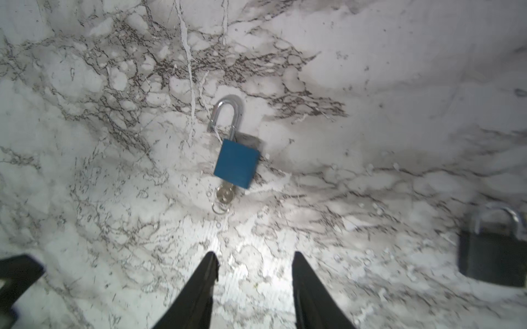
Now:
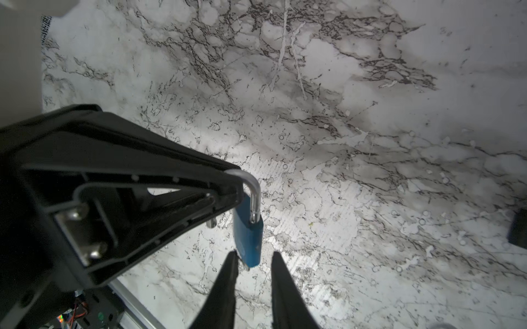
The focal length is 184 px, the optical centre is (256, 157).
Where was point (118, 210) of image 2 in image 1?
moved
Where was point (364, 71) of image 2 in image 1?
[273, 109]
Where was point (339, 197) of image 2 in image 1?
[278, 250]
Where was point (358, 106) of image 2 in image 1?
[276, 147]
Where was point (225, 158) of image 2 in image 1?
[158, 226]
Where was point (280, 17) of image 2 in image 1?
[185, 69]
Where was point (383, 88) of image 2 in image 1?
[296, 123]
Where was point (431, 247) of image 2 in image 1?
[383, 290]
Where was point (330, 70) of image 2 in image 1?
[242, 114]
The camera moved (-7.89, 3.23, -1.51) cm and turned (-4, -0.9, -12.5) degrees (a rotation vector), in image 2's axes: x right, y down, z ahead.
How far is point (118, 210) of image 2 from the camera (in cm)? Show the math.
In image 1: it moved, so can't triangulate
Estimated depth ≈ 8.9 cm
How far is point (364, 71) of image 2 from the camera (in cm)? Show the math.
In image 1: (273, 109)
Lens distortion: small
With the camera's turn undone = (273, 109) rotated by (4, 0.9, 12.5) degrees = (288, 100)
Disparity in x = 288 - 364 = -76 px
Pixels from centre = 288 - 256 = 32 px
Depth = (focal length × move right - pixels from centre × move ahead) / disparity = (184 × (-7.89) - 32 × (-1.51)) / (-76) = (-1451.76 - (-48.32)) / (-76) = -1403.44 / (-76) = 18.5 cm
